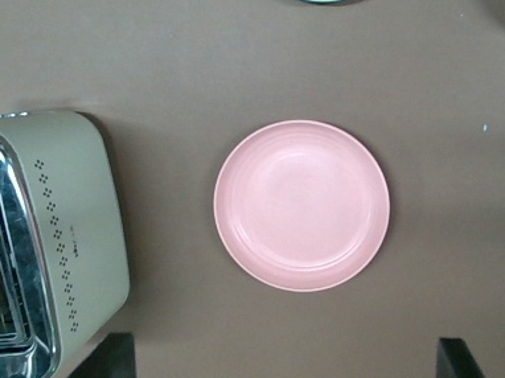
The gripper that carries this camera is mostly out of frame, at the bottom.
The pink plate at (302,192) — how far ahead of the fingertips along the approach axis in centimeters?
Roughly 43.3 cm
Does the end effector need a leftward or rightward shift to align with the toaster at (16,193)?
Left
vertical distance from gripper axis to the pink plate (gripper frame) in centimeters?
Up: 0.1 cm
What depth does the camera see the toaster at in centimeters?
Roughly 43.0 cm
